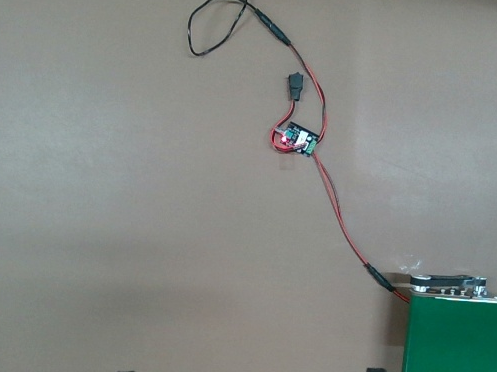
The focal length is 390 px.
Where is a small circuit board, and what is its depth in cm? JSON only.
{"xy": [300, 138], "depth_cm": 57.3}
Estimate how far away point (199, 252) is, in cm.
59.7
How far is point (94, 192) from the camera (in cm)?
58.3
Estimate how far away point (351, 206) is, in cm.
59.4
